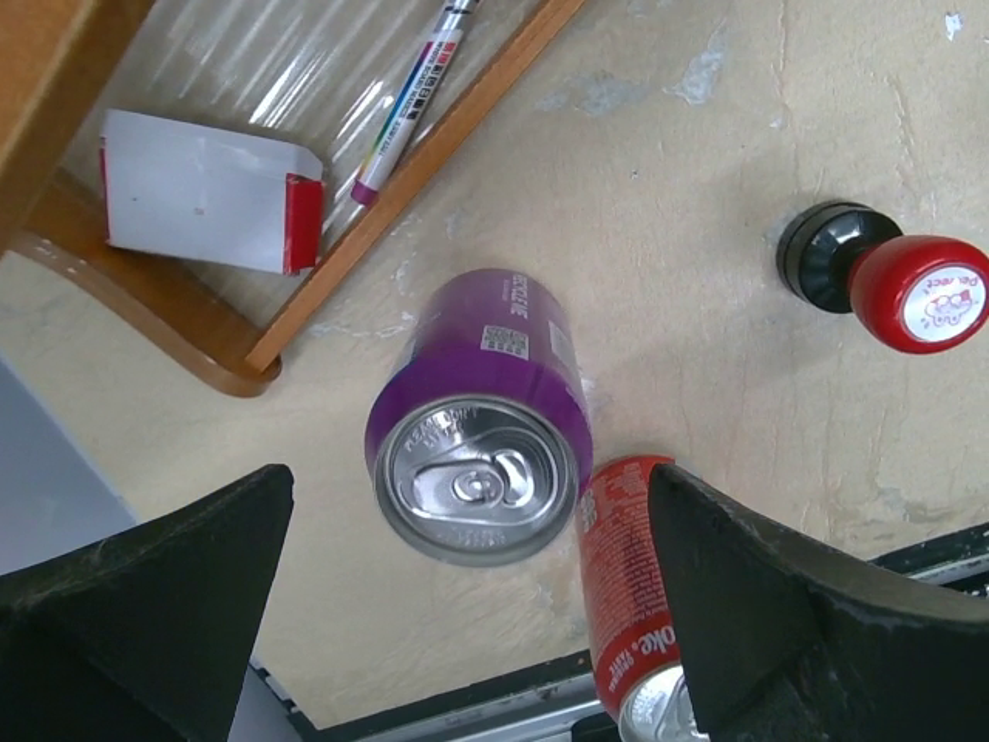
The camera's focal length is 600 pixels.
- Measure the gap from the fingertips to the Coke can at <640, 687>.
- 9.6 cm
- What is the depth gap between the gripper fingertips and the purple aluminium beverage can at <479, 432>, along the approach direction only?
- 1.1 cm
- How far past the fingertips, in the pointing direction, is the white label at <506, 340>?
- 3.9 cm
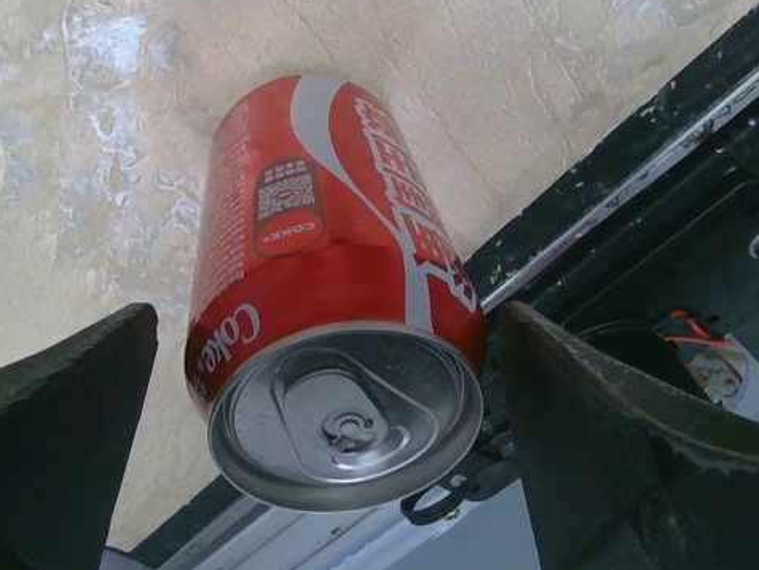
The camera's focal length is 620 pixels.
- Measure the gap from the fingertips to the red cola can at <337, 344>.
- 3.7 cm
